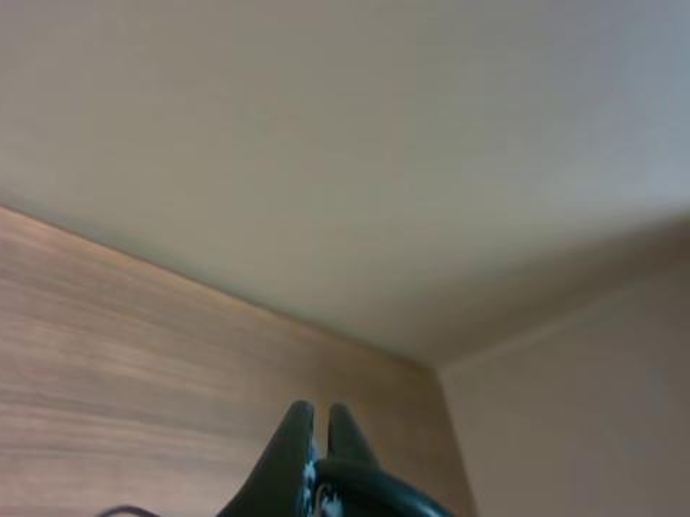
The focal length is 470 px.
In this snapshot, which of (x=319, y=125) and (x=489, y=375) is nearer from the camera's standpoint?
(x=319, y=125)

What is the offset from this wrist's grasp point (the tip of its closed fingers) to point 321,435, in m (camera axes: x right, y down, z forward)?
(-0.034, 0.253, 0.657)

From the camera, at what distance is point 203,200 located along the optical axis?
0.606 metres

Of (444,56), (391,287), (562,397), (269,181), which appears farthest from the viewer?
(562,397)

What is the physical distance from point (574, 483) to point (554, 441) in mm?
79

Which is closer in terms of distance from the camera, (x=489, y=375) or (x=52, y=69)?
(x=52, y=69)

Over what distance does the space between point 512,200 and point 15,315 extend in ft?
2.193

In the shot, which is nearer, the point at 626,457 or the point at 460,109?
the point at 460,109

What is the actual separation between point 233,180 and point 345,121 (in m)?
0.161

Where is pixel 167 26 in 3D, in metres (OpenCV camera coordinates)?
(-0.165, -0.216, 0.425)

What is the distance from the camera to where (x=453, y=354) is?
110.1cm

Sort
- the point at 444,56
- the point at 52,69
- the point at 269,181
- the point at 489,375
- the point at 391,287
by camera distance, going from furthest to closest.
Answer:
the point at 489,375 > the point at 391,287 > the point at 269,181 > the point at 444,56 > the point at 52,69

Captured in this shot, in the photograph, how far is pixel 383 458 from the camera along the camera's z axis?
83.5 cm

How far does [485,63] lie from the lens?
518mm

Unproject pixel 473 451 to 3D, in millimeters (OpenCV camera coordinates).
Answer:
(282, 426, 1035)

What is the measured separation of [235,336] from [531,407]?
65.1cm

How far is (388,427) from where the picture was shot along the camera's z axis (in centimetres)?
89.8

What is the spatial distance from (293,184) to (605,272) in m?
0.665

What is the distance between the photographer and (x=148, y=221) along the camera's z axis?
0.620 metres

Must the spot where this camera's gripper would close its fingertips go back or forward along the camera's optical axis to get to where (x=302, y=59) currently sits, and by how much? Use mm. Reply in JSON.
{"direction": "forward", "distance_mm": 380}

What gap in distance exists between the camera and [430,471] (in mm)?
924

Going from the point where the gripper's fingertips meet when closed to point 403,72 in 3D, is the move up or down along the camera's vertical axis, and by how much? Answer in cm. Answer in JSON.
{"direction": "up", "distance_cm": 23.6}

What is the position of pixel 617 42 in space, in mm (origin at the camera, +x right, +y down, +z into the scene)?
(303, -241, 528)

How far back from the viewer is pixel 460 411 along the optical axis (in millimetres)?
1088

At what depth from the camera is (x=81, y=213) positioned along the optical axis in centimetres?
58.9

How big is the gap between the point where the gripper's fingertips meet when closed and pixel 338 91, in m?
0.470

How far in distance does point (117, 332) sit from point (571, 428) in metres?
0.847
